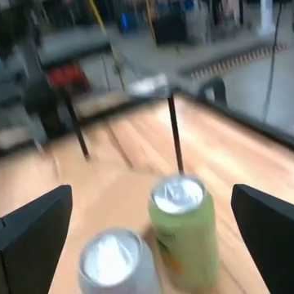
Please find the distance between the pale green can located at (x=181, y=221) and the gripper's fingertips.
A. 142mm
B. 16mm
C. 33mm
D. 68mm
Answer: A. 142mm
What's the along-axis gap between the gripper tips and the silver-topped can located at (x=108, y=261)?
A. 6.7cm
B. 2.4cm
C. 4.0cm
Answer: A. 6.7cm
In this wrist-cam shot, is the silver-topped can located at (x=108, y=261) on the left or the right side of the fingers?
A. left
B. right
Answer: A. left
